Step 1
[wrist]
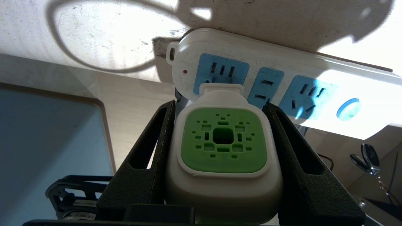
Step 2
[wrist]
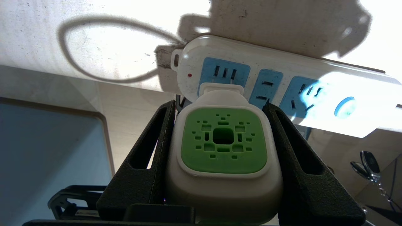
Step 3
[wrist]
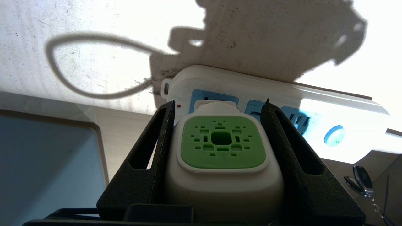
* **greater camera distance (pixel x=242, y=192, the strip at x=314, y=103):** strip at x=314, y=103
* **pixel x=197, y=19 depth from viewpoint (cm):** 15
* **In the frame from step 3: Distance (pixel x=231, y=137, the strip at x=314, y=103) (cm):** 11
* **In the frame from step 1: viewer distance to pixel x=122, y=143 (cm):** 143
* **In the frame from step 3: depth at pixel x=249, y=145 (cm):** 8
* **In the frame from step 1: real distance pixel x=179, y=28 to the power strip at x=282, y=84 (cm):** 9
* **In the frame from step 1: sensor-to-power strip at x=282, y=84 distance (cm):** 15
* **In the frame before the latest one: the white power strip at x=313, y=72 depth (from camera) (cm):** 16
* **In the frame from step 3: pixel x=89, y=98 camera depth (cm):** 21
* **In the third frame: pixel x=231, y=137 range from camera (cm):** 9
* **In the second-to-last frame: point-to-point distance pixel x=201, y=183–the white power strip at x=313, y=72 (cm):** 13
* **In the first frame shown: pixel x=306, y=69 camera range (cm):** 14
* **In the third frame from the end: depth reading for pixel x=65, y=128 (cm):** 101
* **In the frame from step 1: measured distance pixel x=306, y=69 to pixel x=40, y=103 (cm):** 131
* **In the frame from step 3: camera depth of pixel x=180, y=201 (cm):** 7
